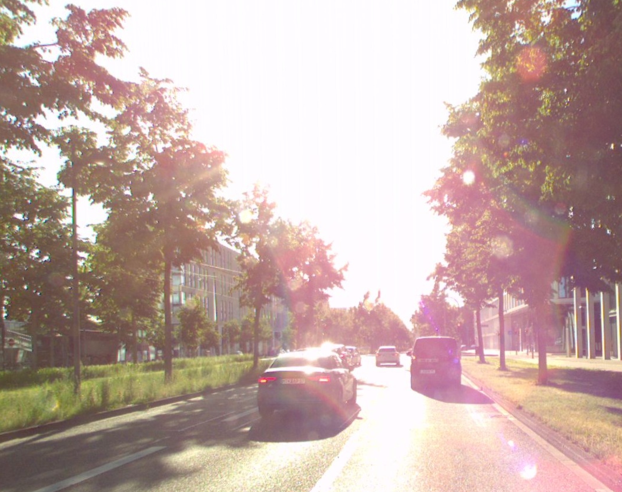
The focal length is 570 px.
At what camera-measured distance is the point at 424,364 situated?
59.5 feet

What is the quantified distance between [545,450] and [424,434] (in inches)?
83.6

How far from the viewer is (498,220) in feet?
60.9

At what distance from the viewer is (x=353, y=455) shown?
285 inches

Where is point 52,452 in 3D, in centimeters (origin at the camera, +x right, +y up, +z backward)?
(-362, -299, -891)

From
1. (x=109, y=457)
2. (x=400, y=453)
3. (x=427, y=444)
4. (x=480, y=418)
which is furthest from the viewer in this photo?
(x=480, y=418)

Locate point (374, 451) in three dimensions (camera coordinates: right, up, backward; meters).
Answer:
(0.87, -2.76, -7.52)

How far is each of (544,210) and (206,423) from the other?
10.1 meters

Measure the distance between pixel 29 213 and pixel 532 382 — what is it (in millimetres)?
24732

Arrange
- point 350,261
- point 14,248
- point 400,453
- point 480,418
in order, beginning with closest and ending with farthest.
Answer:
point 400,453, point 480,418, point 14,248, point 350,261

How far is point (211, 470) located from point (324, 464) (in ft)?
4.36

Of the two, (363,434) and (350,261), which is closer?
(363,434)

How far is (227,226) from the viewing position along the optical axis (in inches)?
1147

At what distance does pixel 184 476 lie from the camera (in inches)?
264

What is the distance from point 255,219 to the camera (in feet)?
96.7

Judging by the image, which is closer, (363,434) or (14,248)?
(363,434)

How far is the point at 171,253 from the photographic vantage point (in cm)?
1981

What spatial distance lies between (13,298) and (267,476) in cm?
2685

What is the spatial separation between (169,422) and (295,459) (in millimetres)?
4596

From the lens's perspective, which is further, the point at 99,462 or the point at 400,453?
the point at 99,462

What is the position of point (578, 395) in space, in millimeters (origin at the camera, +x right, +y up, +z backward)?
(6451, -3487, -12486)

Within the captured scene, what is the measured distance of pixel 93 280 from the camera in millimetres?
40116

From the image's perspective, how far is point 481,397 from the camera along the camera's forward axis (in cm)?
1458
